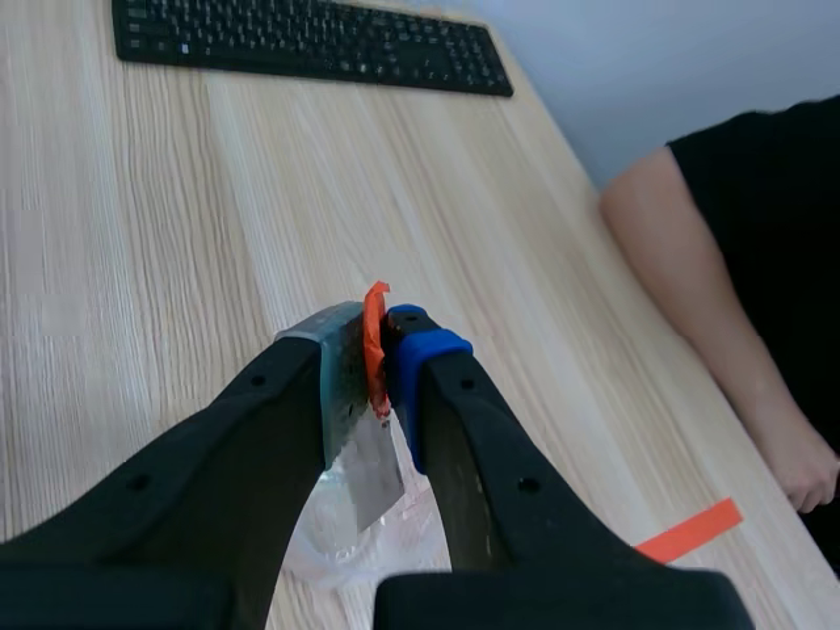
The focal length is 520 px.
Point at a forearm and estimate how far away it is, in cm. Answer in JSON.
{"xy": [714, 307], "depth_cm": 49.4}
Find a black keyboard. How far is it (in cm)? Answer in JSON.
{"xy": [307, 46], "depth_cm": 52.5}
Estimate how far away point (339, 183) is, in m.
0.46
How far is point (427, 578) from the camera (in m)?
0.04
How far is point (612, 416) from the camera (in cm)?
43.3
